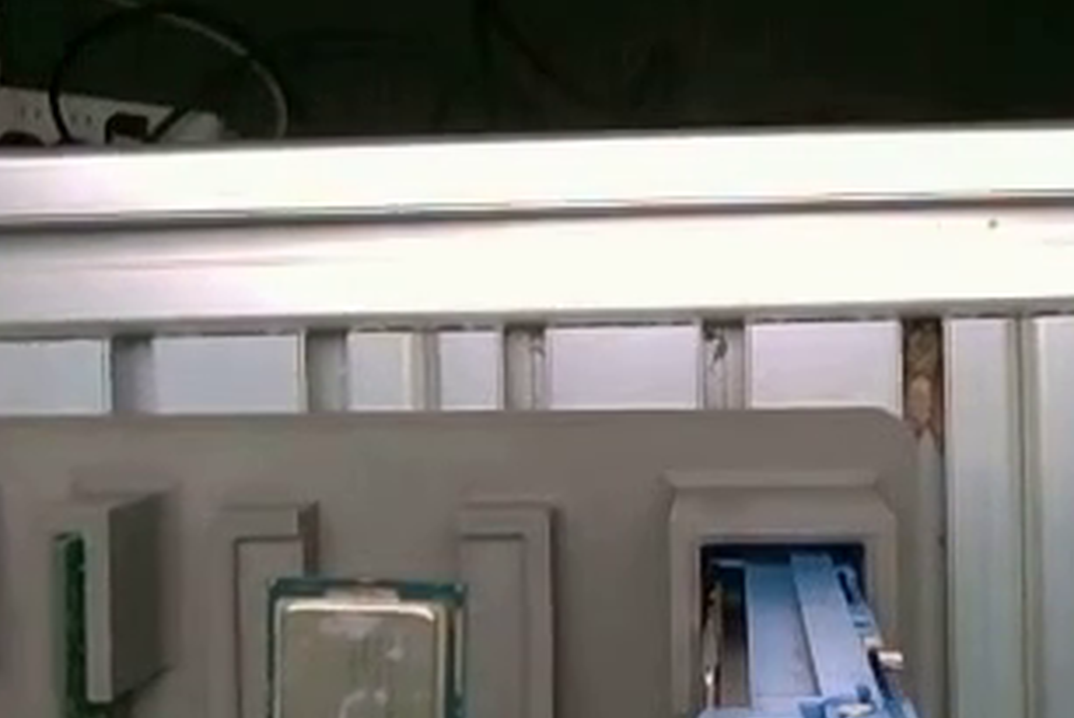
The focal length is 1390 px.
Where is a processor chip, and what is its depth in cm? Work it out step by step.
Location: (365, 698)
Opposite edges: (272, 675), (458, 680)
Span in pixels = sqrt((458 - 272)^2 + (680 - 675)^2) = 186 px
Physical span: about 3.5 cm
Distance = focal length * physical span / span in pixels = 1390 * 3.5 / 186 = 26.2 cm
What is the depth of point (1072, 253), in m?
0.278
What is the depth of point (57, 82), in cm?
111.5
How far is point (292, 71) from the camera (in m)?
1.111
